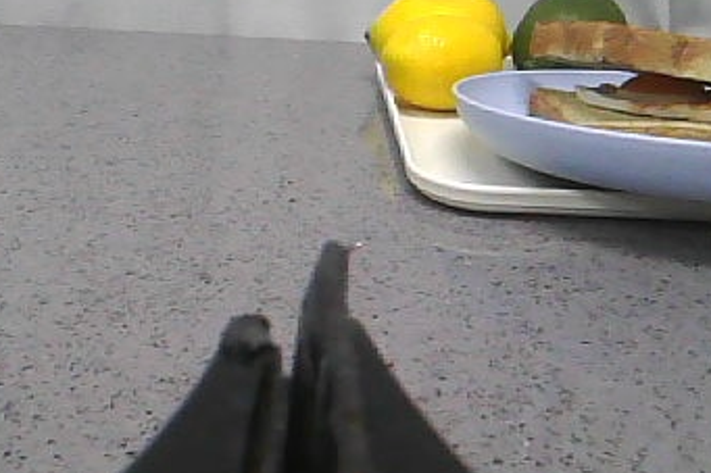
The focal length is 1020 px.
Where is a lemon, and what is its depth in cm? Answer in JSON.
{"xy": [432, 53], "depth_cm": 58.1}
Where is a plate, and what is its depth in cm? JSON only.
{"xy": [493, 111], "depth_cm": 44.9}
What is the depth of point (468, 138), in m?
0.563
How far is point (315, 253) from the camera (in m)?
0.409
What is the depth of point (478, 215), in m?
0.456
